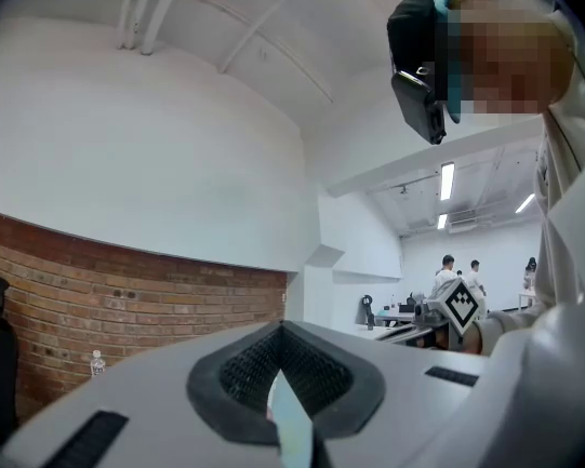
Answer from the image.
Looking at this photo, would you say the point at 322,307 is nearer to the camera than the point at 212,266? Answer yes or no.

no

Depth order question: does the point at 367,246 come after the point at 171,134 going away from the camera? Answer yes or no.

yes

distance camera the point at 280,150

1.45 m

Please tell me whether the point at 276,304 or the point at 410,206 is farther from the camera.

the point at 410,206

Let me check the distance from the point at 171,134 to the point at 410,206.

4.69 m

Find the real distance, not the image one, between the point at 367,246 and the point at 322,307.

1.62 m

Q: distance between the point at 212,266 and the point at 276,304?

0.60 m

